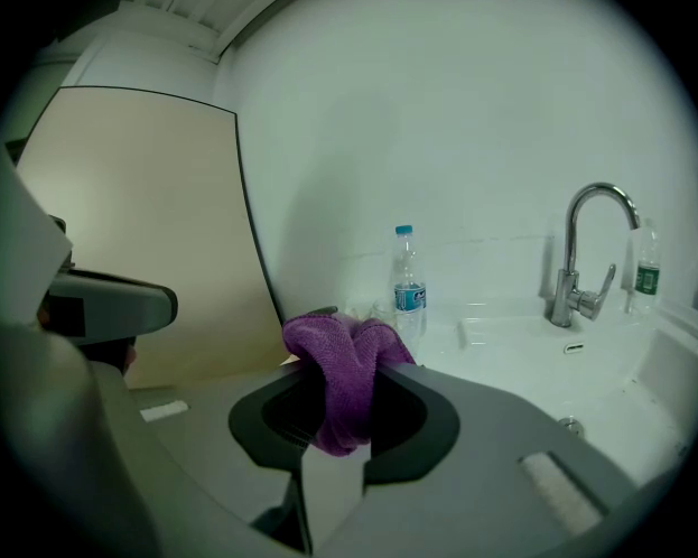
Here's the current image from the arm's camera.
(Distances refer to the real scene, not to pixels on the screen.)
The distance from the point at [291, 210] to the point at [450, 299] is 0.515 m.
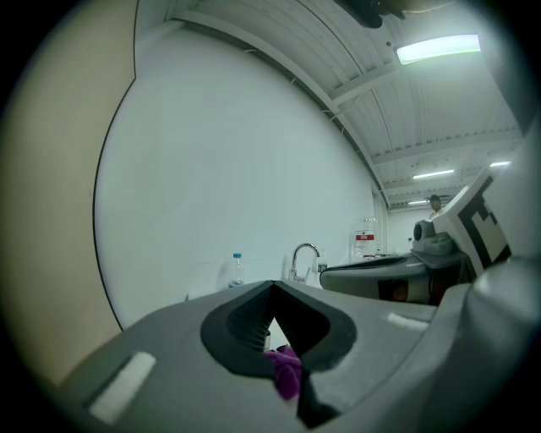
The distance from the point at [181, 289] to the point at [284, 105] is 1.382 m.
